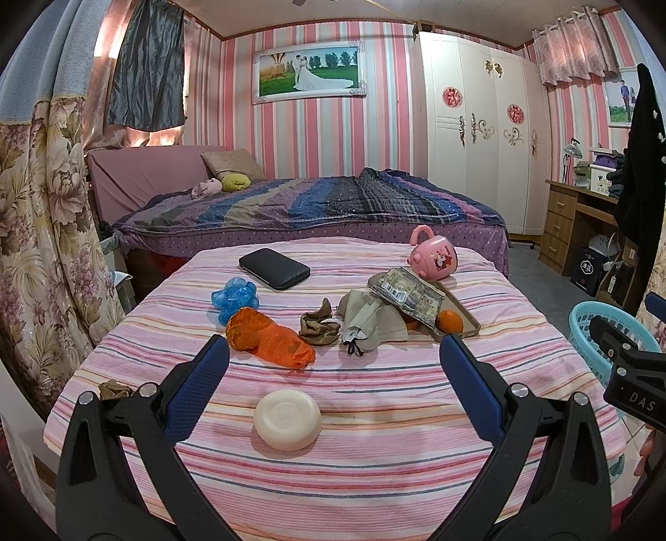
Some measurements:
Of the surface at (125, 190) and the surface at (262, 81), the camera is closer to the surface at (125, 190).
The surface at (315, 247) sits two feet from the camera.
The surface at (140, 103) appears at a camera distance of four feet.
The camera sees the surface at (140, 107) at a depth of four feet.
